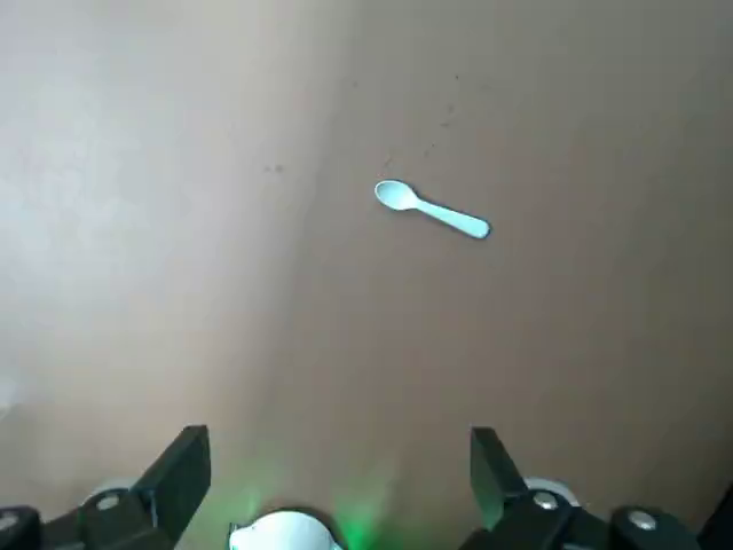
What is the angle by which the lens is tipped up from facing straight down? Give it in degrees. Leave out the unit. 17
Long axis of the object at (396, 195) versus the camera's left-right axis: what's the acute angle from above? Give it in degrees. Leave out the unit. 25
